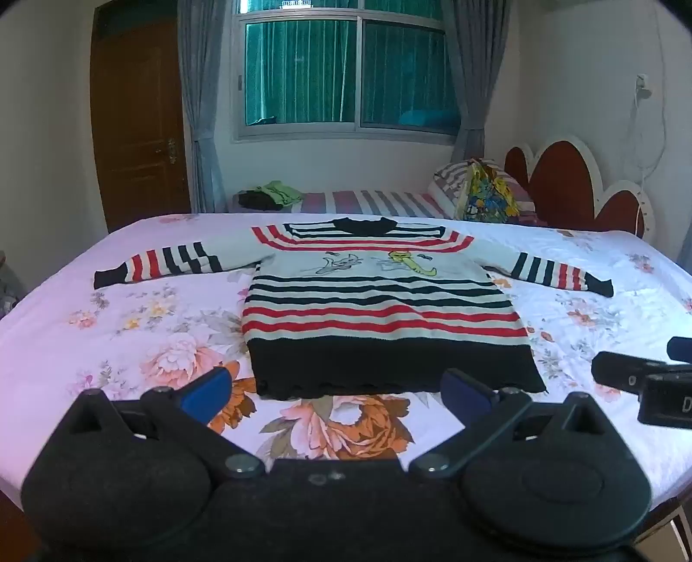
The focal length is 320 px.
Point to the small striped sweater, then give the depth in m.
(381,302), 0.5 metres
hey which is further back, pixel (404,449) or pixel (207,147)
pixel (207,147)
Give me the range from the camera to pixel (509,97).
~1.8 metres
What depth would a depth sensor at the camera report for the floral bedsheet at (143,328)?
~0.4 metres
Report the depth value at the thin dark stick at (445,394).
not in view
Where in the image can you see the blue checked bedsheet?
not in this picture
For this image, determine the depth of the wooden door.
~1.7 metres
